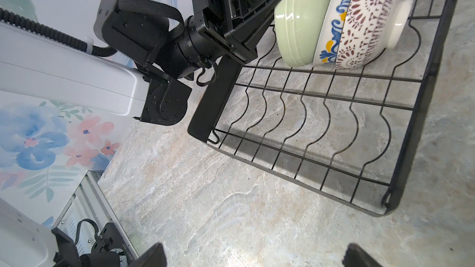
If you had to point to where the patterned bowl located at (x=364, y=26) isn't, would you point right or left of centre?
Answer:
left
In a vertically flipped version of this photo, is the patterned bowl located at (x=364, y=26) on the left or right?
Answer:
right
